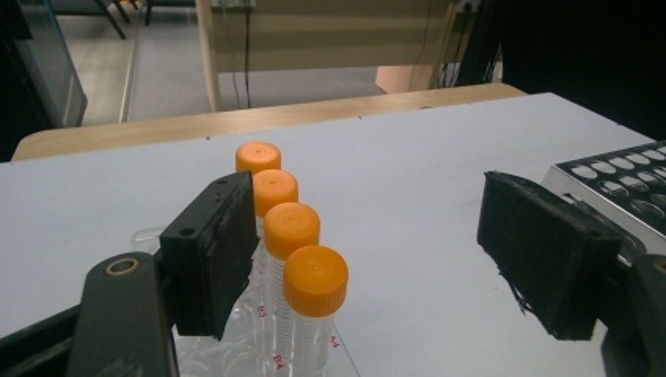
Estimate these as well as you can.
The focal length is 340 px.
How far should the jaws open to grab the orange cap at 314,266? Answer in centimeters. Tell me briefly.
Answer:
2.0 cm or so.
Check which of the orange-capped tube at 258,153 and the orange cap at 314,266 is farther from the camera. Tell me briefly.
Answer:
The orange-capped tube, by depth.
